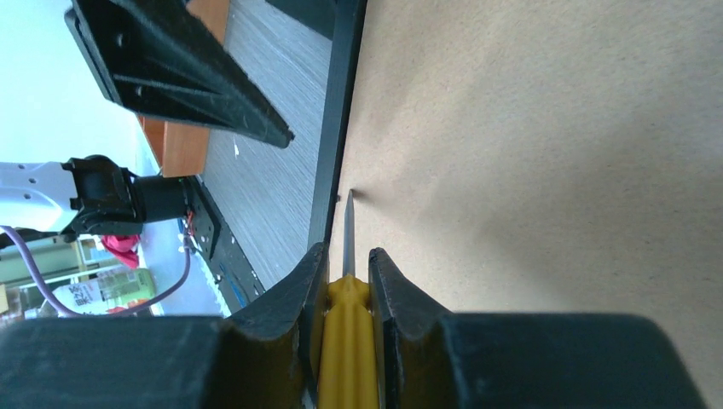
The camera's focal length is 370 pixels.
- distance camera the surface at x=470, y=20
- 14.8 centimetres
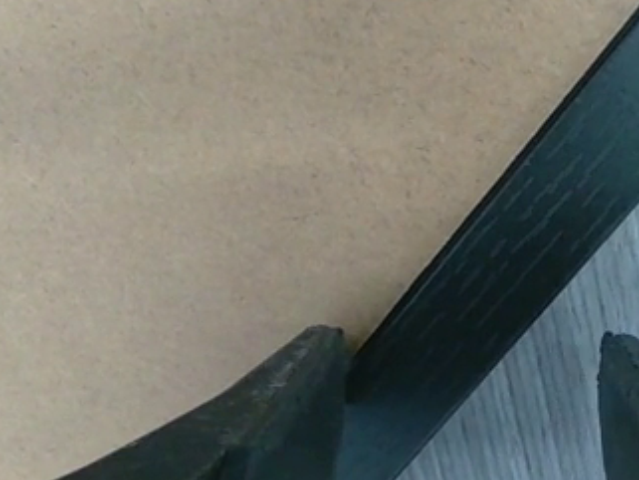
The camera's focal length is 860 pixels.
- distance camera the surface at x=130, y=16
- 14.7 centimetres
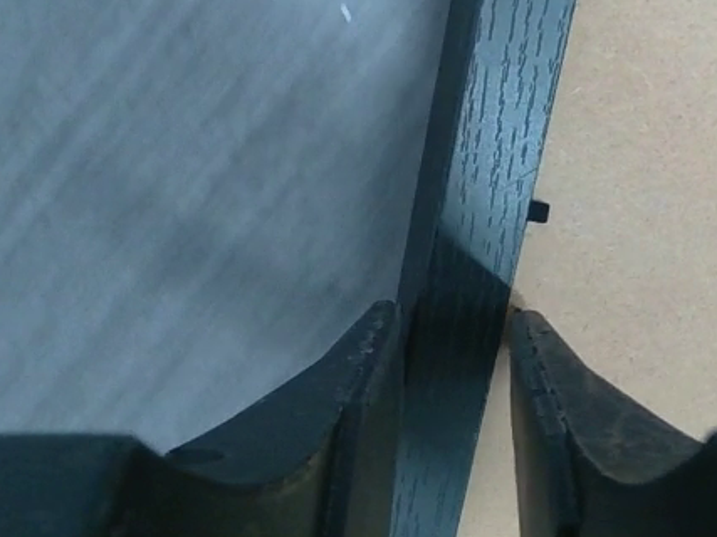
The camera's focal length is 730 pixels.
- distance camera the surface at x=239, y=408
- 17.2 centimetres
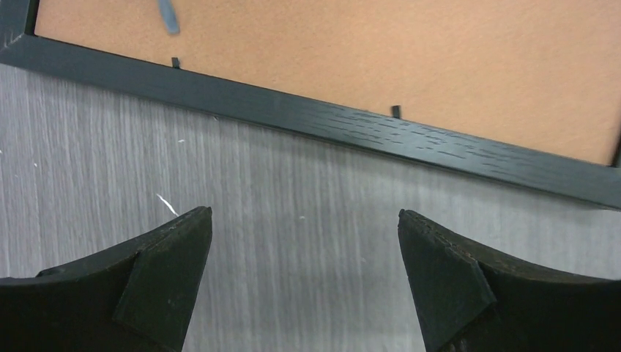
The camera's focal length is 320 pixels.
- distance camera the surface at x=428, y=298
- 11.4 centimetres
